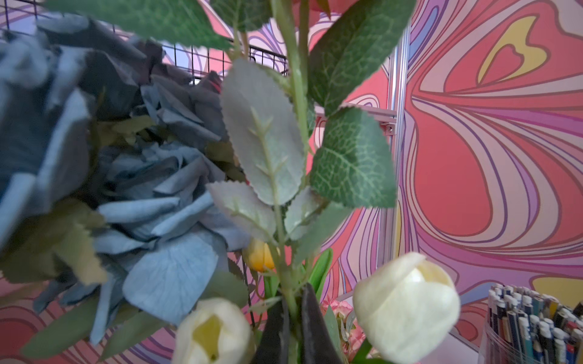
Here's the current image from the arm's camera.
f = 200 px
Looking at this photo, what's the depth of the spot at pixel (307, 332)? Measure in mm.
67 millimeters.
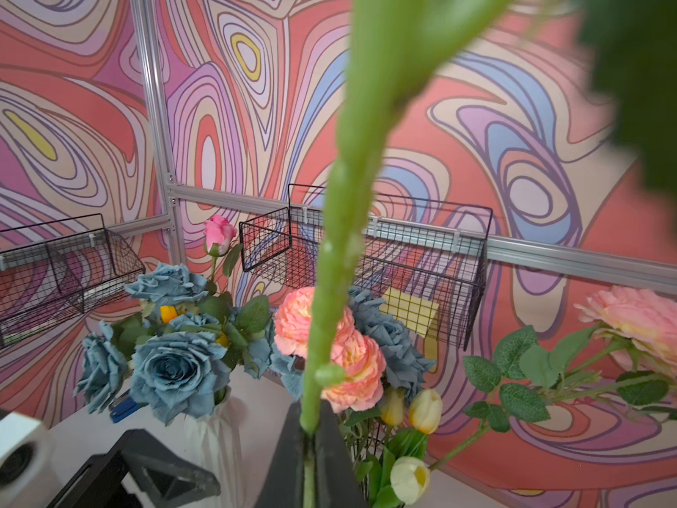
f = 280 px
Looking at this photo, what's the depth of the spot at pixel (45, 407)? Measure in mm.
608 millimeters.
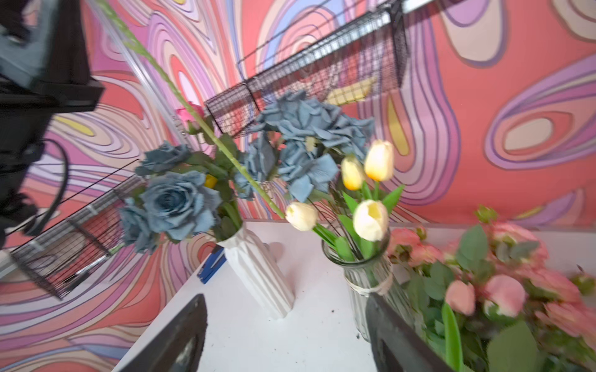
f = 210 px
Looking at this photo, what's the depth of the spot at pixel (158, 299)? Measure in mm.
744 millimeters.
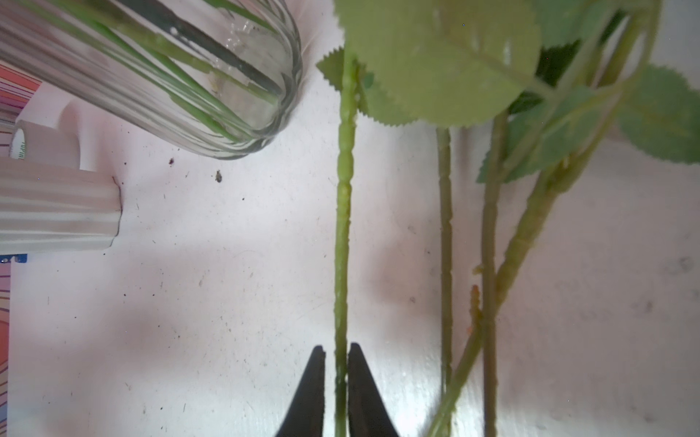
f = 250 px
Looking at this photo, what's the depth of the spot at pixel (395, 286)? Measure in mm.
121 millimeters.
